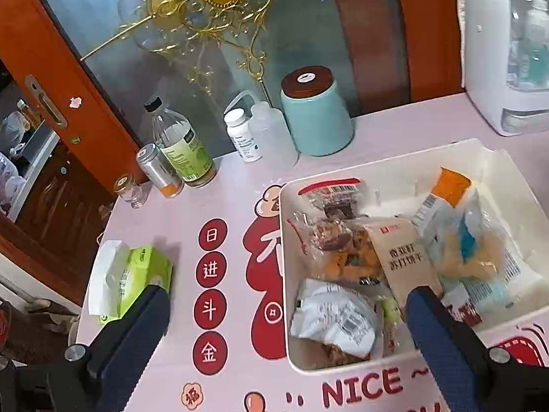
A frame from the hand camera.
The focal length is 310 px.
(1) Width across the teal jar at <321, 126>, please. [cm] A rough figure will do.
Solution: 10
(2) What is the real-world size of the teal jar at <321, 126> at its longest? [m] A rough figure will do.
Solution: 0.16
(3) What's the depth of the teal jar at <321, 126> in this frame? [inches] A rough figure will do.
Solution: 20
